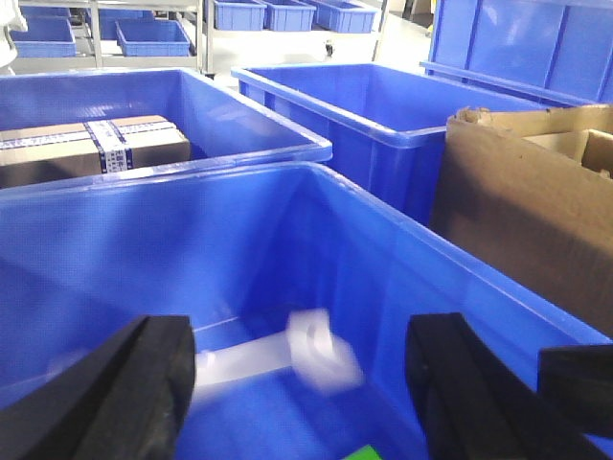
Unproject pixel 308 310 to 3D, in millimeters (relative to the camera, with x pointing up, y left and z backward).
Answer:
(-107, -13, -498)

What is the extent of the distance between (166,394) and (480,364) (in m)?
0.06

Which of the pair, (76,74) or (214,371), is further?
(76,74)

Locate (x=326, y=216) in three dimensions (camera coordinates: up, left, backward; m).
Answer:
(-0.007, -0.028, -0.450)

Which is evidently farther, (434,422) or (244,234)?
(244,234)

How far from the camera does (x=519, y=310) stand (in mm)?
288

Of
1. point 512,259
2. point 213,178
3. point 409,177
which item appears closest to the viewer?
point 213,178

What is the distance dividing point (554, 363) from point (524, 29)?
882mm

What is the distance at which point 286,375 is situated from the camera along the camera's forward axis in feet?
1.40

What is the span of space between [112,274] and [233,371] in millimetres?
136

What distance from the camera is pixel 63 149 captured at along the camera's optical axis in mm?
666

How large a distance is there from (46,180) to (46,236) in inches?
12.26

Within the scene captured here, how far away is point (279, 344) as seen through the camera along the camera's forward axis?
0.46 meters

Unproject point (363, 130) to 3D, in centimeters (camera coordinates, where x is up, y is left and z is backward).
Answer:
(9.7, -8.3, -59.5)

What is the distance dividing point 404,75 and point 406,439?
0.72 metres

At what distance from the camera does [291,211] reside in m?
0.47

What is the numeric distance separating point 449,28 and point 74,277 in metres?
0.90

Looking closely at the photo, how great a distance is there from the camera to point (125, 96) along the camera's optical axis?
0.79 metres

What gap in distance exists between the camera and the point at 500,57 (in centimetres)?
92.3

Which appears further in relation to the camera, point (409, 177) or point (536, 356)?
point (409, 177)

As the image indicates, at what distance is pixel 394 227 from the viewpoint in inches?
14.63

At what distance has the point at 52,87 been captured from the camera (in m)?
0.73

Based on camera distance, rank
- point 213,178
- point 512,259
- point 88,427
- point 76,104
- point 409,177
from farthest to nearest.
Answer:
1. point 76,104
2. point 409,177
3. point 512,259
4. point 213,178
5. point 88,427
